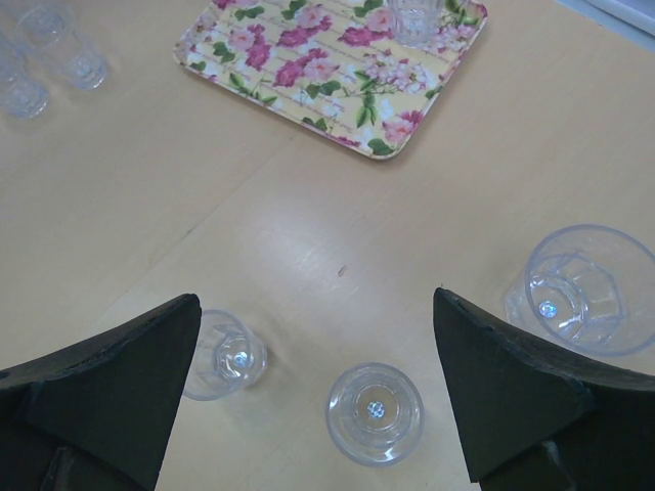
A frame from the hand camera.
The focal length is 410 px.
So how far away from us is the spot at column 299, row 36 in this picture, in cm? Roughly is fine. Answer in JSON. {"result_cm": 45}
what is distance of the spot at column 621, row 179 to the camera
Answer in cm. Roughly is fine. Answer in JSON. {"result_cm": 36}
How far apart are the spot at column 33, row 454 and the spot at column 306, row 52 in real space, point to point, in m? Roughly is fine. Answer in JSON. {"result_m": 0.45}
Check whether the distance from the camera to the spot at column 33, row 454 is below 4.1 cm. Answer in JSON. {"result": false}
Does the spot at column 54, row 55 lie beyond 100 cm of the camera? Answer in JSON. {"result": false}
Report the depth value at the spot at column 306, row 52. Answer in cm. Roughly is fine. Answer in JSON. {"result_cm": 44}
